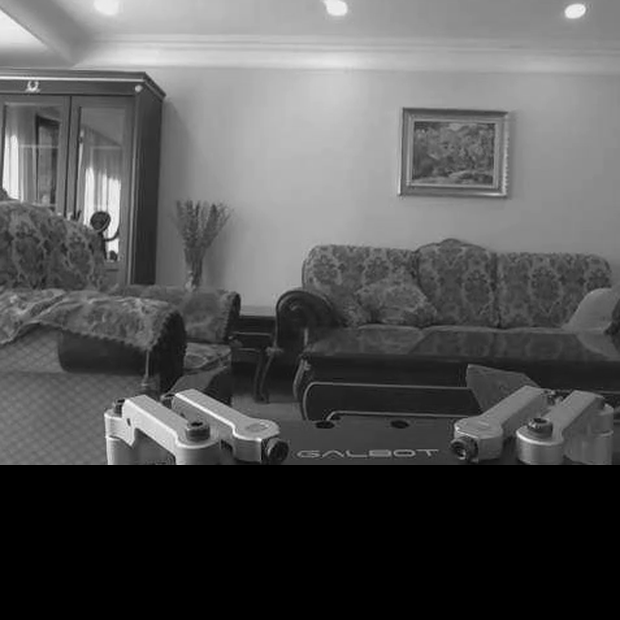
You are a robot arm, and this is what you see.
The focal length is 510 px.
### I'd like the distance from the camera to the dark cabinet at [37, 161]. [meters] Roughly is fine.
3.6 m

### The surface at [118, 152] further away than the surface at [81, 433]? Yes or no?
Yes

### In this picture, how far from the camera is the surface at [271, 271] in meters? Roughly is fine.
3.8 m

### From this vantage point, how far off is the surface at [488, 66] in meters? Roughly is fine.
3.8 m

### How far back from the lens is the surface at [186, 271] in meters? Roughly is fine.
3.8 m

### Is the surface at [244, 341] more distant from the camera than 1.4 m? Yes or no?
Yes

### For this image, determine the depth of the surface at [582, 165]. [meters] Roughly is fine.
3.7 m

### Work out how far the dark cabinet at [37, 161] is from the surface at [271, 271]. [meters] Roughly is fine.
1.8 m

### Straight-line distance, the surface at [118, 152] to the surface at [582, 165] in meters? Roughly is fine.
3.3 m

